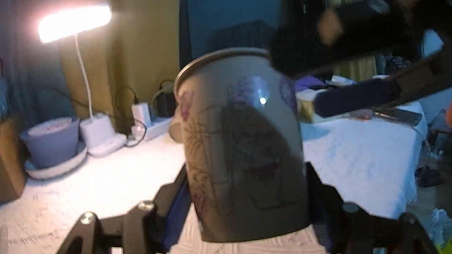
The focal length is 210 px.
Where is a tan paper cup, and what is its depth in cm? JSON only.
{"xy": [245, 145], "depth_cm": 7.9}
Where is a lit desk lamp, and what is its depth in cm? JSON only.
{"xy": [76, 23], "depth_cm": 26.5}
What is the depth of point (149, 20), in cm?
49.0
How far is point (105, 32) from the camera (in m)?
0.403
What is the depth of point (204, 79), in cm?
9.3
